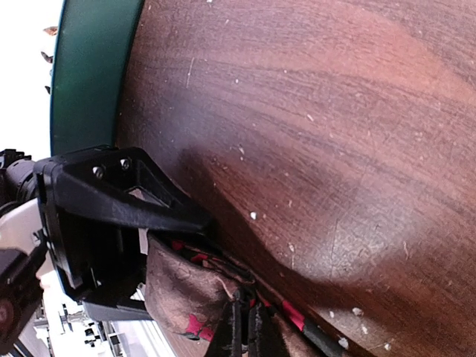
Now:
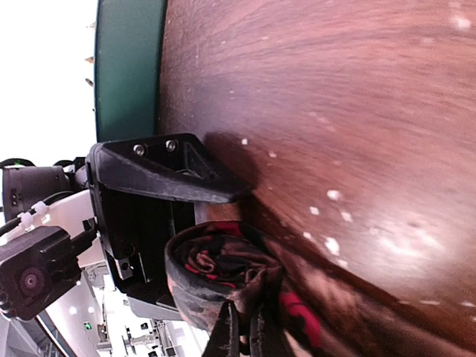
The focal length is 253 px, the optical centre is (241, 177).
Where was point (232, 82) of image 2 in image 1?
[243, 139]
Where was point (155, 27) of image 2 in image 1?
[131, 11]
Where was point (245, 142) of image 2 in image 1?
[252, 216]
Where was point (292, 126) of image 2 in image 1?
[324, 235]
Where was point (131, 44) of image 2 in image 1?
[101, 26]
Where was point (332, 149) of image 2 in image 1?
[364, 276]
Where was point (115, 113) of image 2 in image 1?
[73, 104]
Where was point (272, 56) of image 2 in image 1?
[315, 146]
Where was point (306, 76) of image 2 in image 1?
[357, 198]
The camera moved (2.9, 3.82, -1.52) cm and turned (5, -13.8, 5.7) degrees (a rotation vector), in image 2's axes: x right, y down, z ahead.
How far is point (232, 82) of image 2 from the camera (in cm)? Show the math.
Match in image 1: (243, 139)
Lens distortion: small
With the camera's turn undone = (243, 139) rotated by (-5, 13.8, -5.7) degrees = (302, 158)
Disparity in y = 158 - 82 = 76 px
Pixels from centre = 158 - 177 = -19 px
Depth = (focal length · move down - pixels from centre · move ahead) / disparity = (253 · 3.82 - (-19) · (-1.52)) / 76 = (966.46 - 28.88) / 76 = 937.58 / 76 = 12.3 cm
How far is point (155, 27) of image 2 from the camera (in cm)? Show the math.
Match in image 1: (131, 11)
Lens distortion: too large to triangulate
Depth ≈ 25.7 cm
